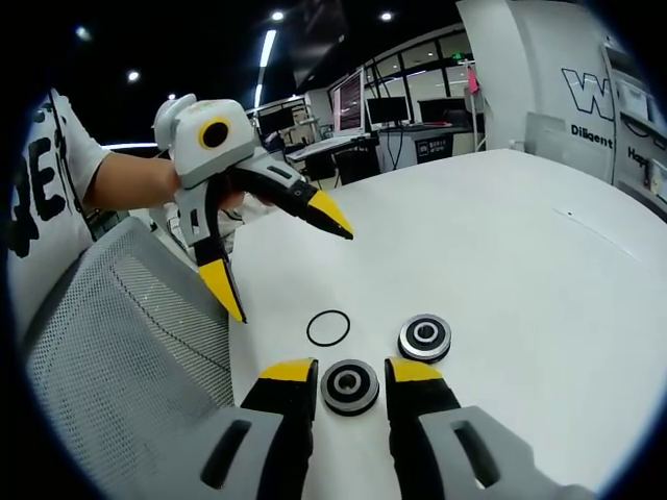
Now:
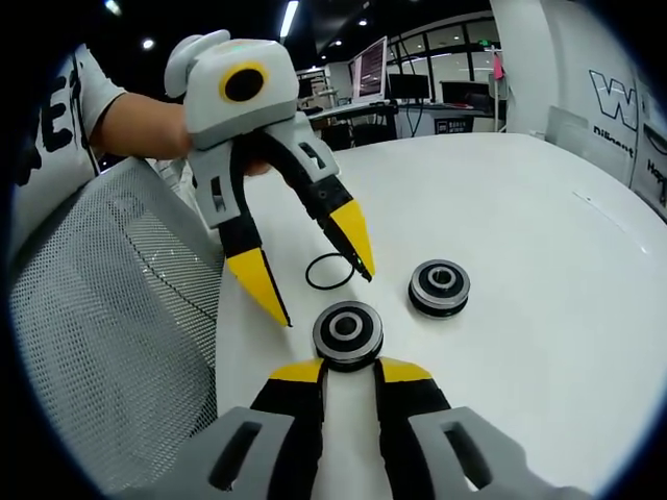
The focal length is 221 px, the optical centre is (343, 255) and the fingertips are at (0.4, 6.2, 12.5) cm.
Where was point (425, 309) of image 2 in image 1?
[414, 359]
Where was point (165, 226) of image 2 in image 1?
[169, 286]
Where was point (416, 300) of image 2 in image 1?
[405, 354]
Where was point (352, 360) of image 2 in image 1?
[355, 409]
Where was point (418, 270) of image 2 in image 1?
[405, 326]
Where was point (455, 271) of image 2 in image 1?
[438, 324]
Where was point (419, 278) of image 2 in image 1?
[406, 334]
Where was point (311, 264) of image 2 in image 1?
[310, 321]
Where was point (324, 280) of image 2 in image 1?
[324, 337]
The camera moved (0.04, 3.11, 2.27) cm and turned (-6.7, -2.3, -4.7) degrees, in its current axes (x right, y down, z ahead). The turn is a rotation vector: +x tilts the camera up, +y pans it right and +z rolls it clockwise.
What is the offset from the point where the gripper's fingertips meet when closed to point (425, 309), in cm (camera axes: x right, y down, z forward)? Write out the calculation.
Match in image 1: (414, 359)
Lens distortion: too large to triangulate
Depth by eye ≈ 13.1 cm
Right of the camera ≈ 5.3 cm
Down from the camera ≈ 3.5 cm
From the fingertips = (right, down, depth) − fingertips = (5.3, 3.5, 13.1) − (0.4, 6.2, 12.5) = (4.9, -2.7, 0.6) cm
Would closing now pinch that exact spot? no
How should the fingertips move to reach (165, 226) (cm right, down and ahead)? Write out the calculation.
Match in image 1: (169, 286)
Lens distortion: too large to triangulate
Depth by eye ≈ 19.7 cm
Right of the camera ≈ -21.1 cm
Down from the camera ≈ -3.4 cm
From the fingertips = (right, down, depth) − fingertips = (-21.1, -3.4, 19.7) − (0.4, 6.2, 12.5) = (-21.5, -9.6, 7.2) cm
Would closing now pinch that exact spot? no
